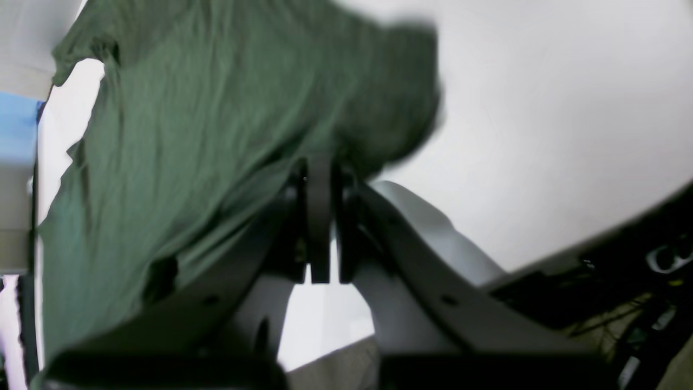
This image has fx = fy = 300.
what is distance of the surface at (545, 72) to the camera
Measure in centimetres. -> The depth is 11.3 centimetres.
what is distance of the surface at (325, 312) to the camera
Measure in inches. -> It's about 6.5 inches away.
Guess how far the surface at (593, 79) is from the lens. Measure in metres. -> That's 0.104 metres.
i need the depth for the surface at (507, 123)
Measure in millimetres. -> The surface at (507, 123) sits about 118 millimetres away.
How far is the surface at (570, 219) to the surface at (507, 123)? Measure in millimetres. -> Around 42 millimetres.
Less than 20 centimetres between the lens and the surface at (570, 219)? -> Yep.
